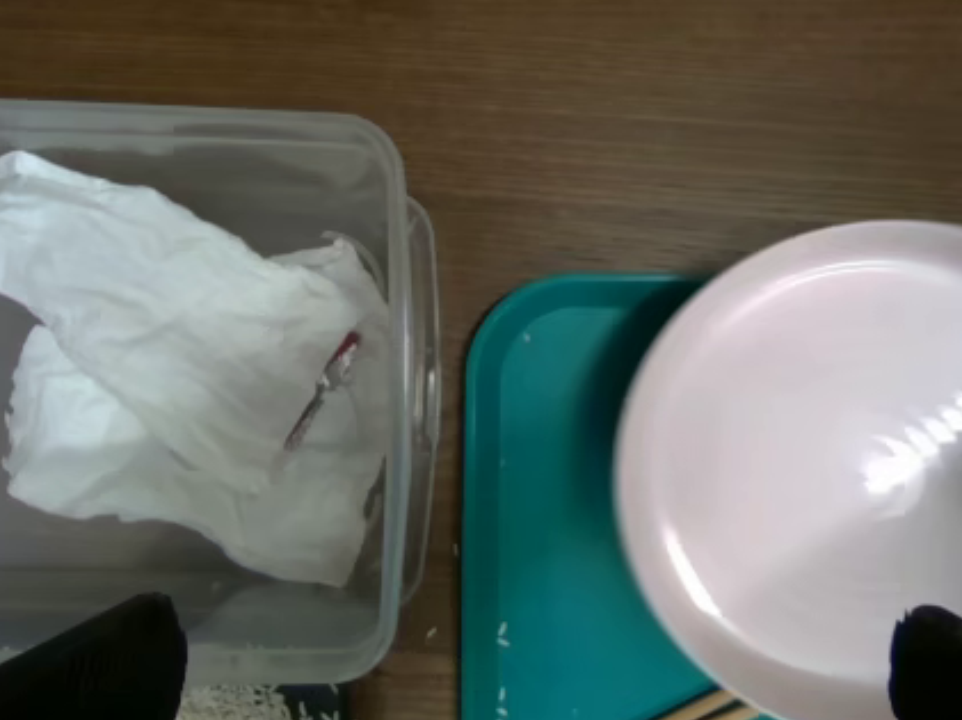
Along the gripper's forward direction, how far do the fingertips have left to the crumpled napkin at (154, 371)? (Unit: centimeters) 18.9 cm.
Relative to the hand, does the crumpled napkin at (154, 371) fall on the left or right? Left.
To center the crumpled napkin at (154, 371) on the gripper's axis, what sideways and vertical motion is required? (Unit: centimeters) 15.2 cm to the left, 5.5 cm down.
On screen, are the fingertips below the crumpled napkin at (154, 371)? Yes.
